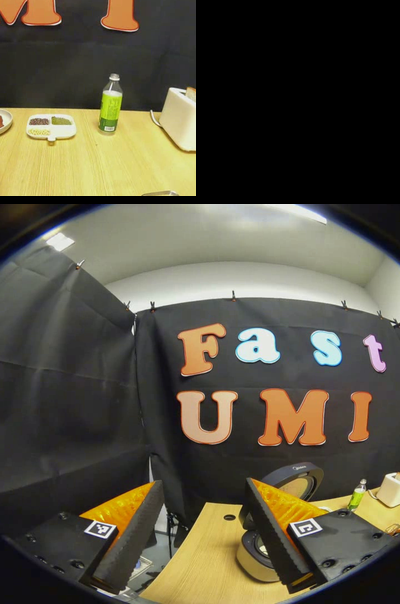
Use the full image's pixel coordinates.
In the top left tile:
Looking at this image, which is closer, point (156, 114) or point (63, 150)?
point (63, 150)

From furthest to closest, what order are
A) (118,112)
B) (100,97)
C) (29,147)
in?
(100,97) → (118,112) → (29,147)

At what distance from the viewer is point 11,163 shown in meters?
0.42

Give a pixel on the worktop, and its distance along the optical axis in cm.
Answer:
(80,169), 43.6 cm

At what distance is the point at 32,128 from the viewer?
59.8 cm

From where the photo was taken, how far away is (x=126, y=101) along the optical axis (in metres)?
0.90

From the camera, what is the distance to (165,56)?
0.85m

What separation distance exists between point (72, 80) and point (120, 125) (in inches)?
11.72

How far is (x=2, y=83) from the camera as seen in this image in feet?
2.49

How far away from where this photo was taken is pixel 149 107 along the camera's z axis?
0.93m

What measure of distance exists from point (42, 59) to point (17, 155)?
47.2 cm

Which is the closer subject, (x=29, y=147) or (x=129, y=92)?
(x=29, y=147)

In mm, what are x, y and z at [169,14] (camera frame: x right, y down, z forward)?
(363, -455, 788)

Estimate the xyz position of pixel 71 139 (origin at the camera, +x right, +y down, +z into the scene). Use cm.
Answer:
(-8.1, 14.5, 57.5)

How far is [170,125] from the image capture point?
26.14 inches

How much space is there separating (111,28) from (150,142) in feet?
1.74

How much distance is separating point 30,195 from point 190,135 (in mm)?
492

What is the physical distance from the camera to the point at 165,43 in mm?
832
